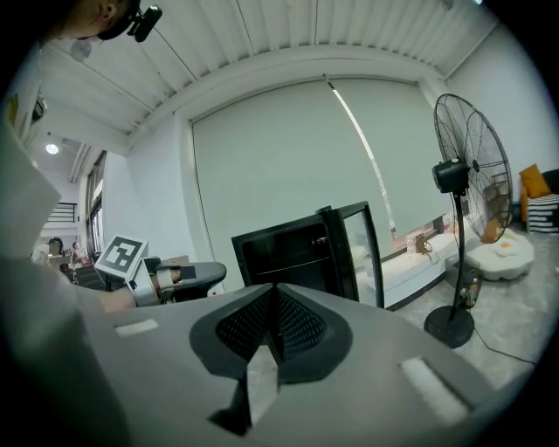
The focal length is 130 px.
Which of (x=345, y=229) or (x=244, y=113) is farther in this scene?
(x=244, y=113)

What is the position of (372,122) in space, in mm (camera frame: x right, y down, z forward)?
(924, -995, 967)

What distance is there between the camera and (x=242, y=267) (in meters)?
0.466

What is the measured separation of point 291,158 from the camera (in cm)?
108.0

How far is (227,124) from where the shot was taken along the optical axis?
1.192 meters

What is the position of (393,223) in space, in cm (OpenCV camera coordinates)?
(100.7, 0.8, 95.9)

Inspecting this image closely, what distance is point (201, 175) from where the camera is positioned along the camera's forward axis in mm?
1224

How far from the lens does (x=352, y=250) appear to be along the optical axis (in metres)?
0.380

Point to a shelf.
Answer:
(290, 264)

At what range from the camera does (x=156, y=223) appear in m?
1.072

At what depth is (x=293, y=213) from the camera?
108.0 centimetres

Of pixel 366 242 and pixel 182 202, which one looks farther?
pixel 182 202

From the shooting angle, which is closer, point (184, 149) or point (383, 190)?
point (383, 190)

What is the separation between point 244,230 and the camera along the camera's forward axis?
1.140 m

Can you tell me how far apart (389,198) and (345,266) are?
1022mm

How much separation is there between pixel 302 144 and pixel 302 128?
17.6 cm

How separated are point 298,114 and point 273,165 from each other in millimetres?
597

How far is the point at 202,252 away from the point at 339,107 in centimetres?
193.3
